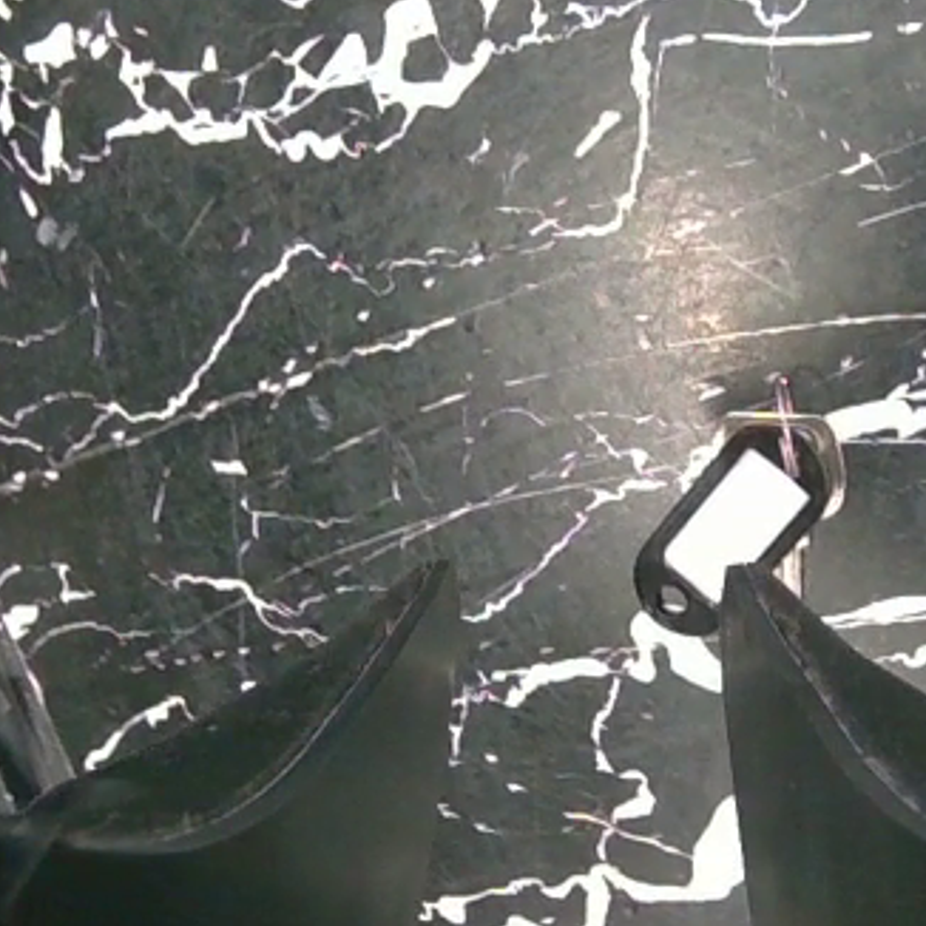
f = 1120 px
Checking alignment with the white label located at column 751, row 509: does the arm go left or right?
right
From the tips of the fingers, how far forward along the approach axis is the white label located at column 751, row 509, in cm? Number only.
4.3
